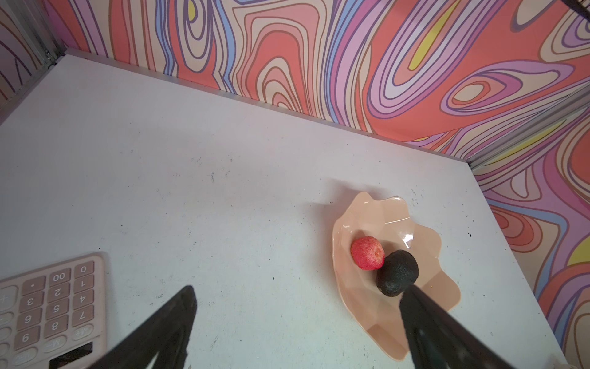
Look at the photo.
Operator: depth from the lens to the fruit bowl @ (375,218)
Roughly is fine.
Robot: 43 cm
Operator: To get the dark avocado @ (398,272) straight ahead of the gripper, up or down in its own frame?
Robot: down
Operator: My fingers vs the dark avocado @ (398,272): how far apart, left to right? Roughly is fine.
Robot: right: 18 cm
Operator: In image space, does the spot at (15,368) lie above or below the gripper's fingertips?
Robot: below
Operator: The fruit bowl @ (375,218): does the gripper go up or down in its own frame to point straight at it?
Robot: down
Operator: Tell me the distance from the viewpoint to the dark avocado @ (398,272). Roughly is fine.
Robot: 35 cm
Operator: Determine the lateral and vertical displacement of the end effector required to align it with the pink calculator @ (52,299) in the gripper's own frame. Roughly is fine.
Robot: left: 27 cm and down: 13 cm
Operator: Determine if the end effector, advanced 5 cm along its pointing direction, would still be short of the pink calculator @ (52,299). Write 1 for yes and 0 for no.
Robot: 1
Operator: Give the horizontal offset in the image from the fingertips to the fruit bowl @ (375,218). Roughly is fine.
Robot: right: 17 cm
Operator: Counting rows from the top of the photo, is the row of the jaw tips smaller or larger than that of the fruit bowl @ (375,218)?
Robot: larger
